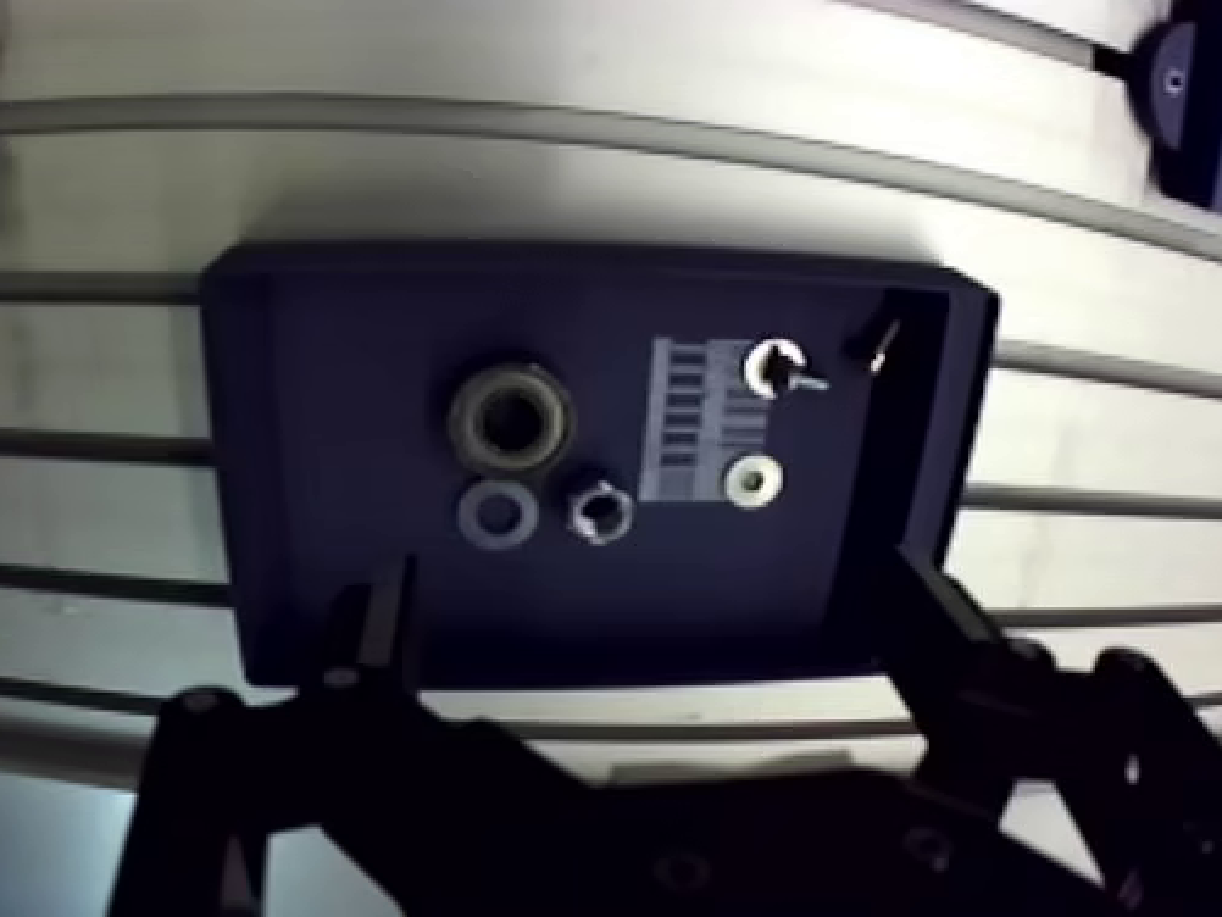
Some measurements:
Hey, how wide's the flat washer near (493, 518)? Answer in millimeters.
23 mm
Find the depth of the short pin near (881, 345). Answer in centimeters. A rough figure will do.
25 cm
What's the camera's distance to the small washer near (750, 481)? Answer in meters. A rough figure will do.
0.27 m
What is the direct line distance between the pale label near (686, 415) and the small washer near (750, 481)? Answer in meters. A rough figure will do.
0.03 m
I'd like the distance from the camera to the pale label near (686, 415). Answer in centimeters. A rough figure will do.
26 cm
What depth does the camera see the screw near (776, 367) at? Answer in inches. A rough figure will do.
10 in
